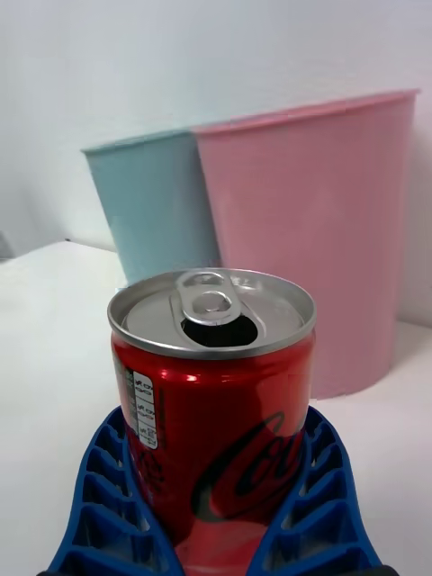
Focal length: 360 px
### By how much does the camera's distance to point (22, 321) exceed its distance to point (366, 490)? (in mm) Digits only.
327

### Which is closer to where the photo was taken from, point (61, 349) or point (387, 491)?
point (387, 491)

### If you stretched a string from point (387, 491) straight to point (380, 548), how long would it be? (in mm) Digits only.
36

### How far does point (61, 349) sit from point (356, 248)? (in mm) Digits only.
377

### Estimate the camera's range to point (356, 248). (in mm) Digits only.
239

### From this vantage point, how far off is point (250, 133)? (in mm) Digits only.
210

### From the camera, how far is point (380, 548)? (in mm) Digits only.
197

